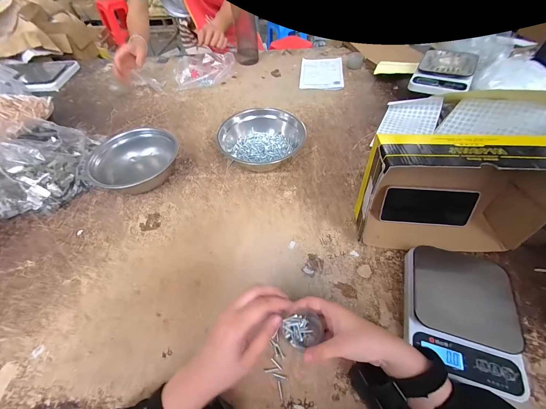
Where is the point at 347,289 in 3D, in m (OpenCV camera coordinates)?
(0.129, 0.148, 0.428)

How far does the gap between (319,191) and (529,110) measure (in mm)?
496

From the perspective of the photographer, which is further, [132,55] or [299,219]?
[132,55]

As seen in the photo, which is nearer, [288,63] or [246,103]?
[246,103]

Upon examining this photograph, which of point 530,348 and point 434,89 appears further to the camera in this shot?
point 434,89

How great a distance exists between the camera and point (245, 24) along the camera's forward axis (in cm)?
92.3

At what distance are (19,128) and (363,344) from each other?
90.3 centimetres

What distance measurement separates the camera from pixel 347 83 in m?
0.864

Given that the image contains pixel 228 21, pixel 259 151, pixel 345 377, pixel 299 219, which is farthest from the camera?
pixel 228 21

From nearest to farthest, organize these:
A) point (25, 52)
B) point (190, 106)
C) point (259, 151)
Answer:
point (259, 151) → point (190, 106) → point (25, 52)

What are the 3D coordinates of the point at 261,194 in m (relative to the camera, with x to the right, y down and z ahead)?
(-0.027, -0.023, 0.569)

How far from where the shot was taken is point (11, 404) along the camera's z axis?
1.144ft

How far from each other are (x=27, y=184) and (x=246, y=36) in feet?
2.774

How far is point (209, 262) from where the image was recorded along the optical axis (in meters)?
0.471

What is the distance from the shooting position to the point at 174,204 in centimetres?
56.0

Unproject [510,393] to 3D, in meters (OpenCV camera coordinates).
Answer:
(0.307, 0.244, 0.319)

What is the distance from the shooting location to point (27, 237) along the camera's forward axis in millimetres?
526

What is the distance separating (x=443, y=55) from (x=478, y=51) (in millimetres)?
97

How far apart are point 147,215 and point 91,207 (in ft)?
0.476

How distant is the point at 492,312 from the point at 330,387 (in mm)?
276

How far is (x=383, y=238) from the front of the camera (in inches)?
19.07

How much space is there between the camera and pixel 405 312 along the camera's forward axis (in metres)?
0.392

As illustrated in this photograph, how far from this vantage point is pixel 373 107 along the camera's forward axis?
763mm
